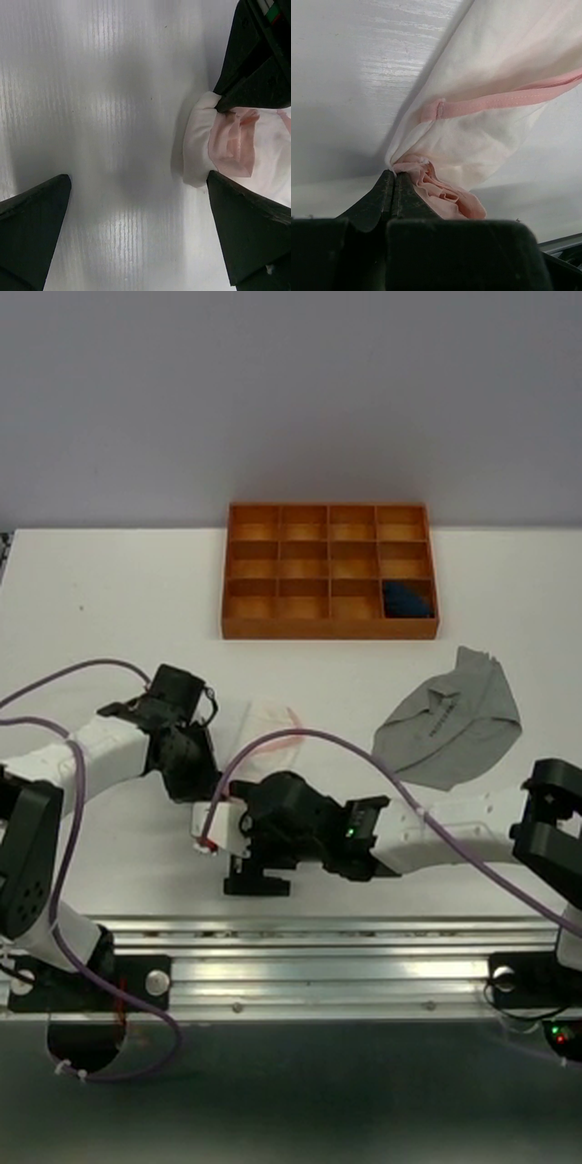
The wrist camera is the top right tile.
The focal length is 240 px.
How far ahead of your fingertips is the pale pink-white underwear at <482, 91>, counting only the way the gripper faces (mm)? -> Approx. 27 mm.
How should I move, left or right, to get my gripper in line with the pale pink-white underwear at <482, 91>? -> Right.
